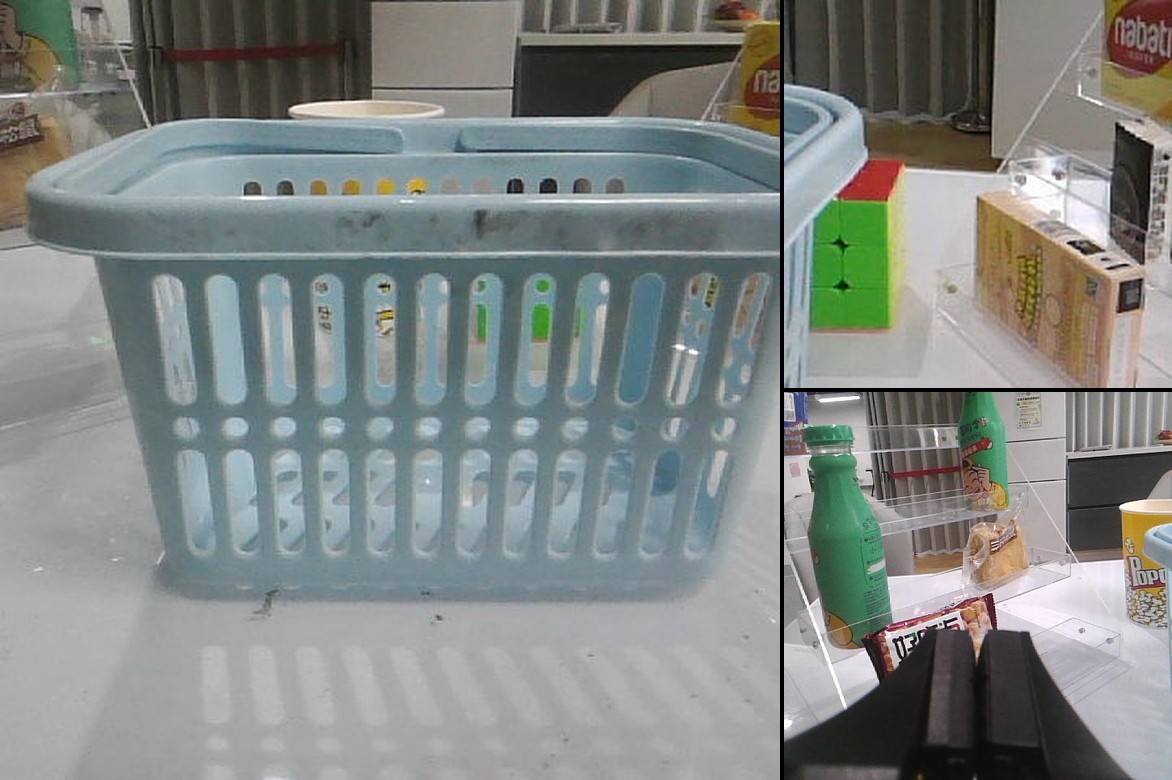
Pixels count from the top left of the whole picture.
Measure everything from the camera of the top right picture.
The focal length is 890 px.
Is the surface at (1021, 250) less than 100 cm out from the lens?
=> yep
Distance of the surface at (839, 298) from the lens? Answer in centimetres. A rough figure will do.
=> ~58 cm
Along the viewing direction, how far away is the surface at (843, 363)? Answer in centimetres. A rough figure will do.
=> ~55 cm
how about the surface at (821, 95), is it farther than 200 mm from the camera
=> yep
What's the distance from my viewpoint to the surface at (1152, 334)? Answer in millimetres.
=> ~583 mm
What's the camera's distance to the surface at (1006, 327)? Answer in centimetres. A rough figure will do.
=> ~57 cm
